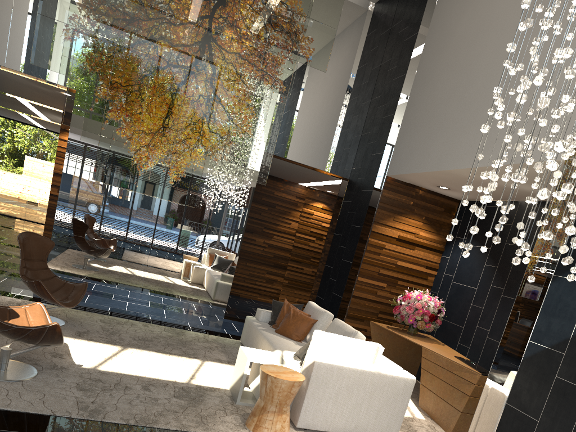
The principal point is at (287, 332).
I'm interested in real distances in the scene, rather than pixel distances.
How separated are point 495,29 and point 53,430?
579cm

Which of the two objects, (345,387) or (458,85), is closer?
(345,387)

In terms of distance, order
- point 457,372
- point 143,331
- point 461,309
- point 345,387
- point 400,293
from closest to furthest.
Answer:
point 345,387
point 457,372
point 143,331
point 461,309
point 400,293

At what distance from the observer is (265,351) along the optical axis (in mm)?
4843

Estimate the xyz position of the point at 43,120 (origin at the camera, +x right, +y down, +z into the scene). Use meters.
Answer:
(-6.07, -5.28, 12.05)

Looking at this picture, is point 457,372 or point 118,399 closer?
point 118,399

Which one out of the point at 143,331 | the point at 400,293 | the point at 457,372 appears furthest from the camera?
the point at 400,293

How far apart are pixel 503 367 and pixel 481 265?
284 cm

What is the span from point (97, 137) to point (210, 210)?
190 cm

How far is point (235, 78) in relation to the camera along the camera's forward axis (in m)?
6.50

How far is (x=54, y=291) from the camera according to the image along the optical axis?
5.48m

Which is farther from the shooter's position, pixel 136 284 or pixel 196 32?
pixel 136 284

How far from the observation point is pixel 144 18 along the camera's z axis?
6042mm

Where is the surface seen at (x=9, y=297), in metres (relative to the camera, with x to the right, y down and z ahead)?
(-3.46, -0.44, 6.02)

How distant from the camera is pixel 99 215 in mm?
7320

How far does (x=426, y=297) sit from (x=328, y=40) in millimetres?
3796

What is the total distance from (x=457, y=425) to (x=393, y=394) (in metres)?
1.28

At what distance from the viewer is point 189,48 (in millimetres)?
6262

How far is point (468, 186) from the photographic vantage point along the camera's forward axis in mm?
2724

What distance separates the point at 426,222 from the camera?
7312 mm

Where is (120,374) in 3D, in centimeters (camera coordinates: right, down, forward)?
(-154, 39, 448)

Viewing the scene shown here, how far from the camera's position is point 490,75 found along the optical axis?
515 cm

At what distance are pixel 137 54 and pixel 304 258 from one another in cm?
605
